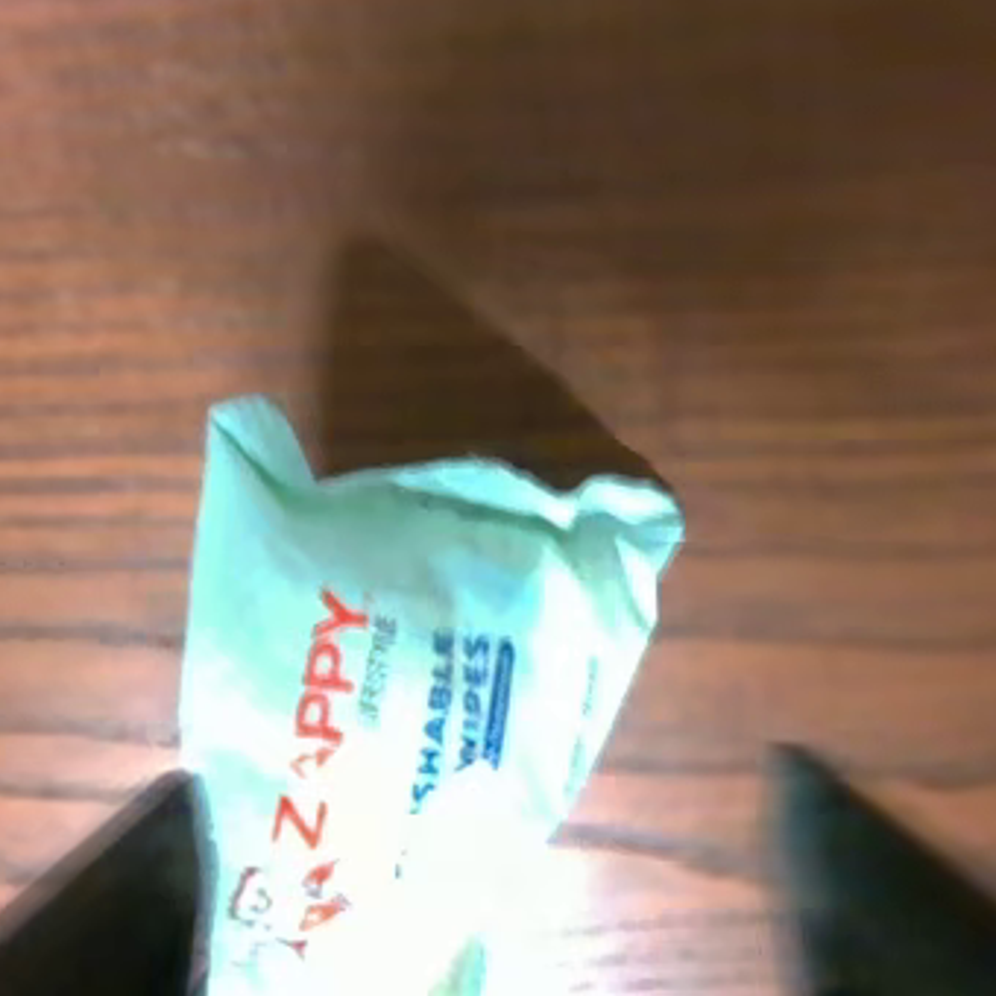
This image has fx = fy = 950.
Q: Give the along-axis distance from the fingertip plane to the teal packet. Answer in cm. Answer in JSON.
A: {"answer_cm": 4}
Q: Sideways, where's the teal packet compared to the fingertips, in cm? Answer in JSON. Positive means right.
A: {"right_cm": -1}
